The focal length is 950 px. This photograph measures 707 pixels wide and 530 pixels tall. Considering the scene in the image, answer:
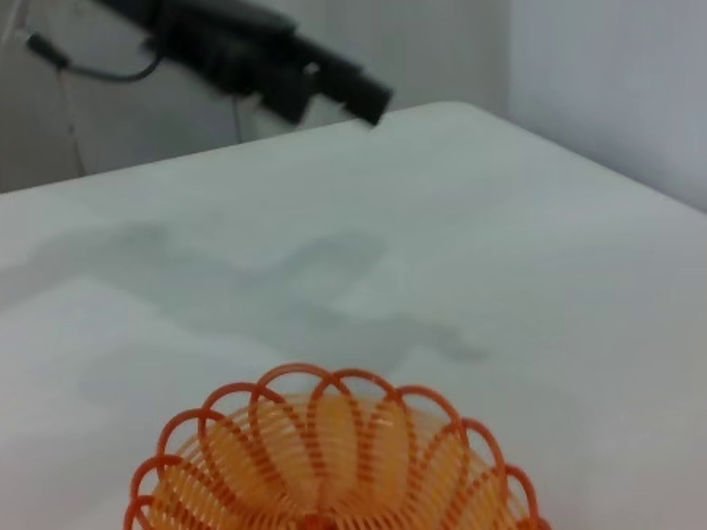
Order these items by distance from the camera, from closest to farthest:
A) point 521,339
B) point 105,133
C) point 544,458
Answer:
point 544,458, point 521,339, point 105,133

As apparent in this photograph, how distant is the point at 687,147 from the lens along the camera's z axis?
695 mm

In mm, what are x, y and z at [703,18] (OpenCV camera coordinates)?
(235, -166, 653)

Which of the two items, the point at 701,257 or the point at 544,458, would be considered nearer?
the point at 544,458

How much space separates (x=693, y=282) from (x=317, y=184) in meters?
0.305

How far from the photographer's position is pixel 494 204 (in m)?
0.708

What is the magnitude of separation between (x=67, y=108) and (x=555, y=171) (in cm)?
142.2

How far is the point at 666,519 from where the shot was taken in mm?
408

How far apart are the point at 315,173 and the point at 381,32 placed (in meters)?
0.558

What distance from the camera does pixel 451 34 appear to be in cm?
112.0

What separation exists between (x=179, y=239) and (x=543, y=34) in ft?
1.200

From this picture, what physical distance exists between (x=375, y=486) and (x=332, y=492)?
18 mm

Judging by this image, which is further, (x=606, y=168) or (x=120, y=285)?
(x=606, y=168)

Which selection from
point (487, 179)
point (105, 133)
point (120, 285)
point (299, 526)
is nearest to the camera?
point (299, 526)

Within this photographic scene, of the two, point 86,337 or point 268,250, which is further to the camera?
point 268,250

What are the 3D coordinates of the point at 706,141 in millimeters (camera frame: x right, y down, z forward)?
(246, -86, 677)

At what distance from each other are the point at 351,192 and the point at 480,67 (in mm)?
397

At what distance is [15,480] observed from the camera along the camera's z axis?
0.456m

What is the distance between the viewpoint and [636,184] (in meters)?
0.724

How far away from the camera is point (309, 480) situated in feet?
1.307

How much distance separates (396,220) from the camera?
0.693 metres

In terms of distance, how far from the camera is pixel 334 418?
408 millimetres

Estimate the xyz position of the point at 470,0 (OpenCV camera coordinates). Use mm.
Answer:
(129, -291, 1062)
